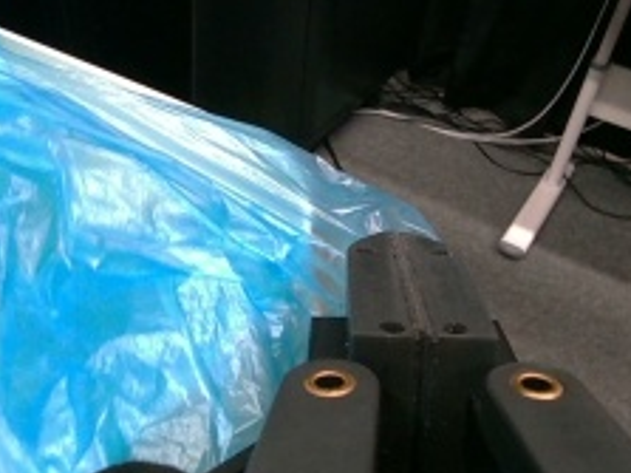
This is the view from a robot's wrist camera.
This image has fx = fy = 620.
Q: From where this photo was taken, how far away is pixel (598, 196)?
A: 1.7 meters.
Q: In this picture, how far from the camera is pixel (154, 32)?
A: 1.4 meters.
Q: How far into the scene is pixel (202, 52), counting from the camera?
A: 1.4 meters.
Q: What depth does the camera see pixel (372, 60) at?
A: 1.8 meters.
Q: Depth ordering question: pixel (493, 276) in front of pixel (572, 434) relative to the camera? True or false?
A: False.
Q: Work out how far pixel (321, 1) is from the camera's viewpoint.
A: 1.4 meters.
